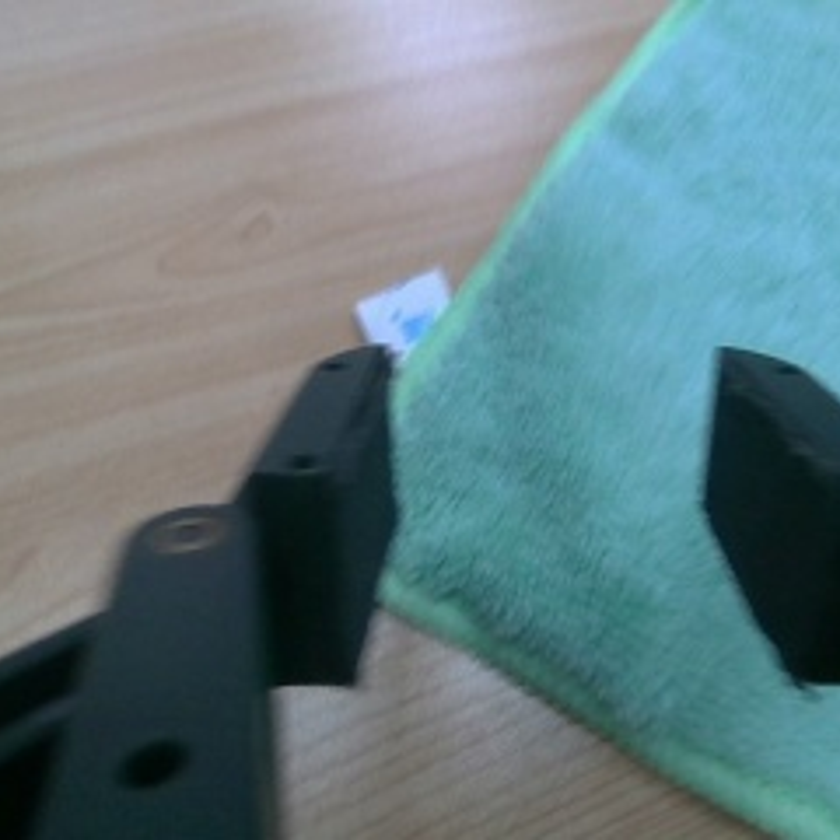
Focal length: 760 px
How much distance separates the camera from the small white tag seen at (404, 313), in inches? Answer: 6.6in
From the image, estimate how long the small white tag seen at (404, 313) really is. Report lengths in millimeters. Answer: 21mm
